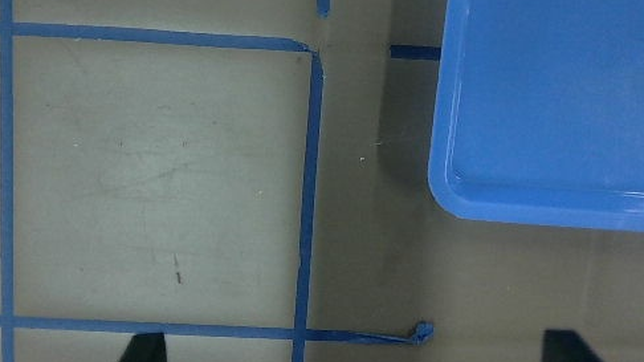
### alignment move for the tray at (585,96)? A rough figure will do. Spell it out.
right: twenty-one centimetres, up: four centimetres

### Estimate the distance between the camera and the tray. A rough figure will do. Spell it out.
forty-nine centimetres

